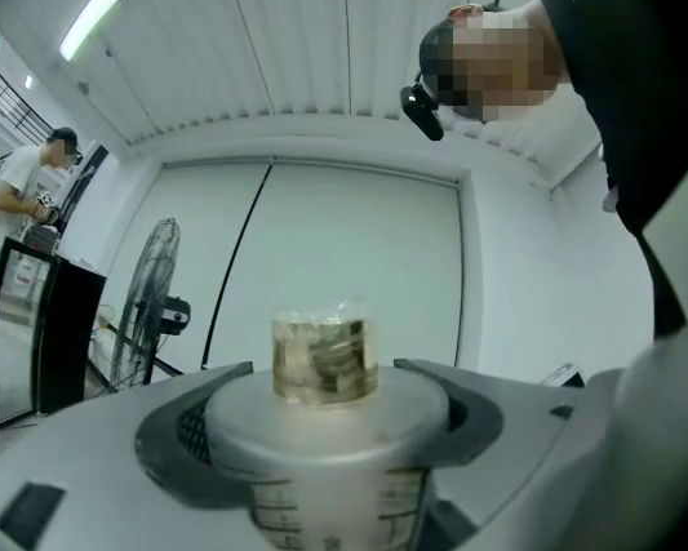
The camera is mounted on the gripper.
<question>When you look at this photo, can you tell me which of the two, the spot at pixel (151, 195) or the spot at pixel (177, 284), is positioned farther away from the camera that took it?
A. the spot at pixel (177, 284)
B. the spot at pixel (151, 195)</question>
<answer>B. the spot at pixel (151, 195)</answer>
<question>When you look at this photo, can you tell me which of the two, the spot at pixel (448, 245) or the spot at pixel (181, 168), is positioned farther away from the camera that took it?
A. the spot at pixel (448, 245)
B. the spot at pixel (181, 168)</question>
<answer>B. the spot at pixel (181, 168)</answer>
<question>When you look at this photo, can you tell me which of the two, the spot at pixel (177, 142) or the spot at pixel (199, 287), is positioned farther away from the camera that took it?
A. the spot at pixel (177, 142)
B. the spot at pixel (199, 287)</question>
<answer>A. the spot at pixel (177, 142)</answer>
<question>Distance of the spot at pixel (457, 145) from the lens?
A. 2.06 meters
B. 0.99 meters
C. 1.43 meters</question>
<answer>C. 1.43 meters</answer>
